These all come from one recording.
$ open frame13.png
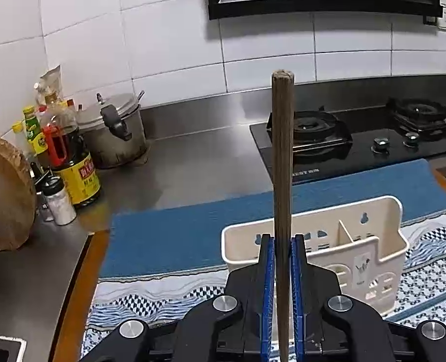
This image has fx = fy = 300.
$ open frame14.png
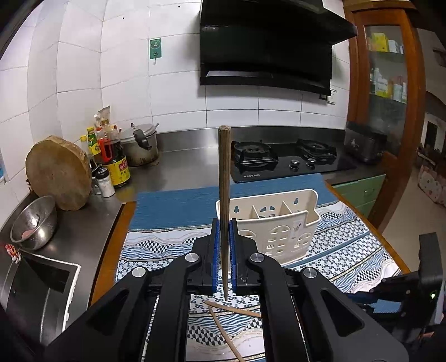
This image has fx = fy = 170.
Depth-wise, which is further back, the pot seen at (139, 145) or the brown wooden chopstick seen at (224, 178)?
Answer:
The pot.
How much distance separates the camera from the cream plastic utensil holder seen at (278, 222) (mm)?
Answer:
253 mm.
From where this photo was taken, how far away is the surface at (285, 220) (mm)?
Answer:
253 mm.
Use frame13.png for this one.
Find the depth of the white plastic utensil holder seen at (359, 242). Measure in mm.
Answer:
250 mm.
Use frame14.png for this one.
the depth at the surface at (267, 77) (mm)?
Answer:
859 mm.
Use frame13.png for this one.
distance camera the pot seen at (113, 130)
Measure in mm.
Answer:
757 mm.
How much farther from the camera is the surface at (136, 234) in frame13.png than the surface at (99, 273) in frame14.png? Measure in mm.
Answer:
268 mm.
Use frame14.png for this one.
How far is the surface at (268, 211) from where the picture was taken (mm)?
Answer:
320 mm.
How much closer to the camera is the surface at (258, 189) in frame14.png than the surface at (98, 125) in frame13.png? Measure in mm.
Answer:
253 mm.
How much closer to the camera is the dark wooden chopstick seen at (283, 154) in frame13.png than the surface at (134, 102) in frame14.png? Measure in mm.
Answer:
739 mm.
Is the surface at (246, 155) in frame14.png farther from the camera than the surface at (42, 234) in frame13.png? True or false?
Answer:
True.
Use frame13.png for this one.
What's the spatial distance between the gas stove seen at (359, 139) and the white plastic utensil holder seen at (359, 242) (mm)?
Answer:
650 mm.
